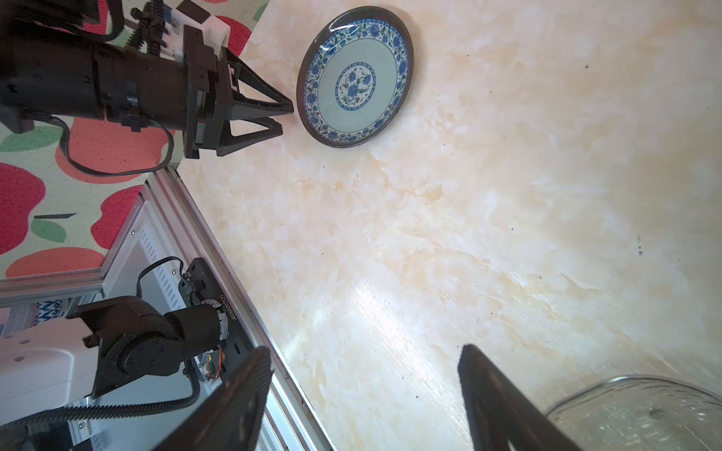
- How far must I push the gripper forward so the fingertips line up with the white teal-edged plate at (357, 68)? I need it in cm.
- 28.4 centimeters from the fingertips.
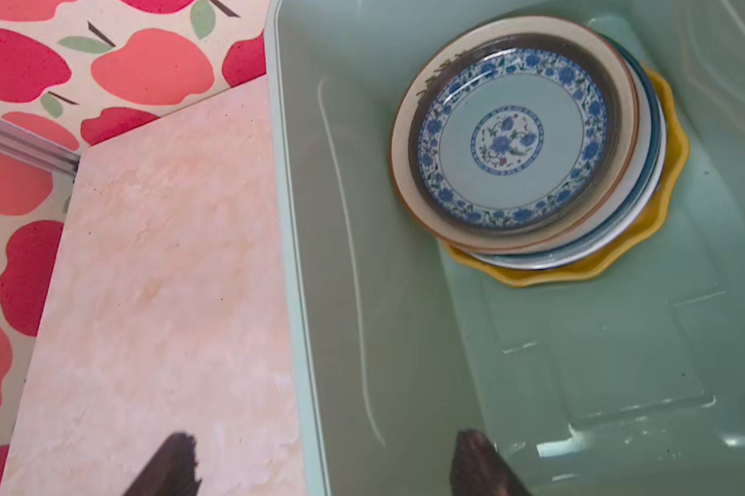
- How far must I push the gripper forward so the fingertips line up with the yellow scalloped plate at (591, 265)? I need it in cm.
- 21.3 centimeters from the fingertips.
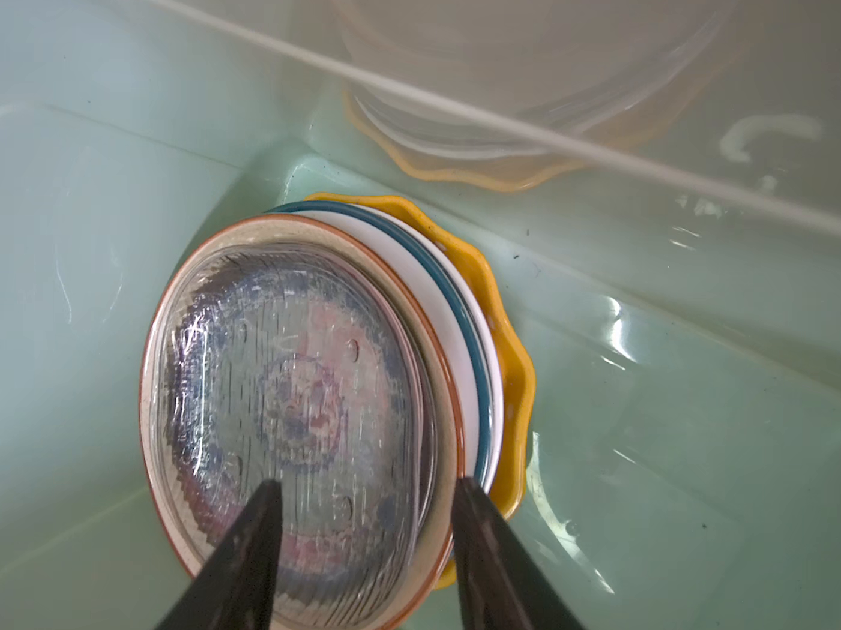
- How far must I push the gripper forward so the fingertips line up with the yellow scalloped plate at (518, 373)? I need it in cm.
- 7.6 centimeters from the fingertips.
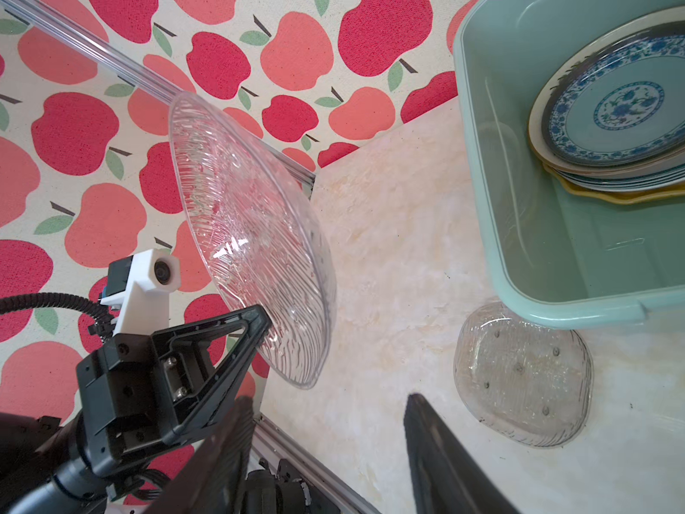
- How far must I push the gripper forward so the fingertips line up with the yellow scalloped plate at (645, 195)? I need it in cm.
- 22.2 centimeters from the fingertips.
